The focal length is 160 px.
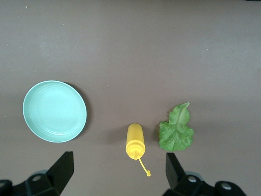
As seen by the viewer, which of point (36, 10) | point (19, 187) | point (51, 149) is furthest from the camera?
point (51, 149)

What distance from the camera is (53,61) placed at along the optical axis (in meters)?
0.481

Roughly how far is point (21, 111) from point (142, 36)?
1.494 feet

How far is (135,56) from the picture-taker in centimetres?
47.4

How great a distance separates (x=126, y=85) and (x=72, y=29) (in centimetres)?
22.8

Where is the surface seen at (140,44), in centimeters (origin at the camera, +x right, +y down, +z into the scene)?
(2.5, -16.1, 46.8)

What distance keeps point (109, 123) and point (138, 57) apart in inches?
8.94

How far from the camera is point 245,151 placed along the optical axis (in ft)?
1.718

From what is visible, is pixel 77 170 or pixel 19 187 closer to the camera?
pixel 19 187

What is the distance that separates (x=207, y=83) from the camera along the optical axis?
0.485m

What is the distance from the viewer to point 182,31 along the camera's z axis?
45.9 centimetres

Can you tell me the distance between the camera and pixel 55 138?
19.95 inches

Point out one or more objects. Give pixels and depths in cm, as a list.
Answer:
- leaf (177, 130): 50.0 cm

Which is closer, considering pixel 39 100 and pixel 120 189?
pixel 39 100

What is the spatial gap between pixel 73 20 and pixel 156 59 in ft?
0.887

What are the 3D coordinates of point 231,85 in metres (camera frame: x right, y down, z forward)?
(0.308, -0.039, 0.485)

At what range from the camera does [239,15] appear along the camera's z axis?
44.9cm

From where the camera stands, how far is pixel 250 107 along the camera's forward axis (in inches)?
19.53
